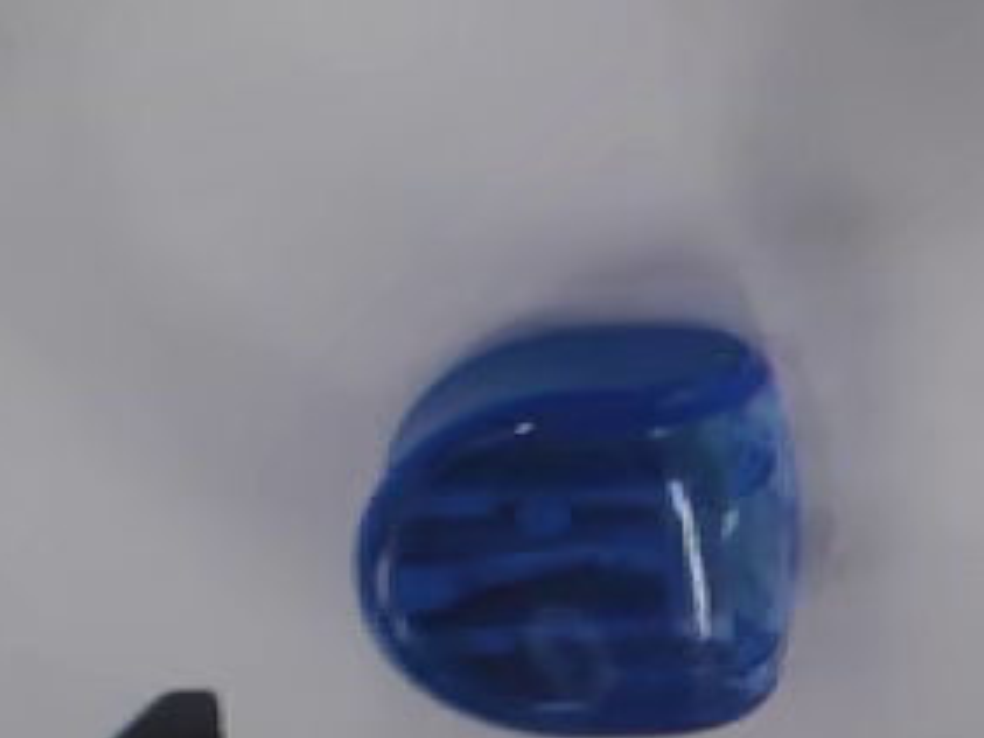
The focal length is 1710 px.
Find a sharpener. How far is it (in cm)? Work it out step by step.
Pixel: (576, 526)
Opposite edges: (362, 528), (800, 528)
Size in the image = 800 − 362 = 438 px
Actual size ≈ 4.0 cm
Depth = focal length × actual size / size in the image = 1710 × 4.0 / 438 = 15.6 cm
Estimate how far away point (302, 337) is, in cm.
16.8
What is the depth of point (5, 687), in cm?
18.5
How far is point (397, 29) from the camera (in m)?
0.157
